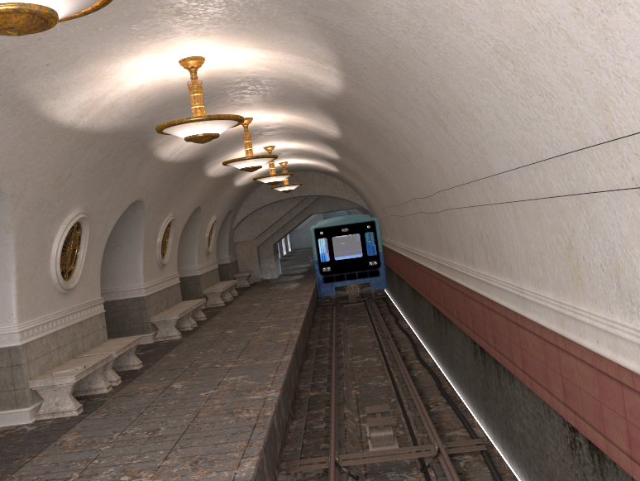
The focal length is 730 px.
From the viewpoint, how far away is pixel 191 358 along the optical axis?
40.9 feet

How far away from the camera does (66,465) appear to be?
7006 millimetres

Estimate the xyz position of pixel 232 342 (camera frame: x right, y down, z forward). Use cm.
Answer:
(-163, 189, 1366)

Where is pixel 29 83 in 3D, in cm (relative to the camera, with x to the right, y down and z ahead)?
(-273, -148, 679)

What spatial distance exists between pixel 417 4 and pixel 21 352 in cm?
692

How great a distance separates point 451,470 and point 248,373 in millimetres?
3557

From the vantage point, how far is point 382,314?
72.5ft

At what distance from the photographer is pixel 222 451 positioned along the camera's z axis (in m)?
6.82

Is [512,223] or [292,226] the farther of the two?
[292,226]

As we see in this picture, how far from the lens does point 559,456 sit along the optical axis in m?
6.25

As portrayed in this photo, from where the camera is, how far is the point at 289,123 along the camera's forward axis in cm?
1386

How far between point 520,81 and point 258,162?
29.7ft

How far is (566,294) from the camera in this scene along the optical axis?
502 centimetres

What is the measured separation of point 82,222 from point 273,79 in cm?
370

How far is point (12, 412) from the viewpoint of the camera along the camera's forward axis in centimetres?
904

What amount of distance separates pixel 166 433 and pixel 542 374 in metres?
3.93

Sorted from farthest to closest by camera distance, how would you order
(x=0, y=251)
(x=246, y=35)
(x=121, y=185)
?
(x=121, y=185) > (x=0, y=251) > (x=246, y=35)

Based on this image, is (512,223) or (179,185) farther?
(179,185)

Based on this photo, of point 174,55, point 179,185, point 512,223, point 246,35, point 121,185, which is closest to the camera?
point 512,223

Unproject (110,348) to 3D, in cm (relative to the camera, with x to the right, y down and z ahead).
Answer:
(-323, 165, 1123)

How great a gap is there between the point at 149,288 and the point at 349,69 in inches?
367

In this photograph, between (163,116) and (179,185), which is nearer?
(163,116)

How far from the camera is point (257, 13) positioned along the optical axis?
20.9 feet
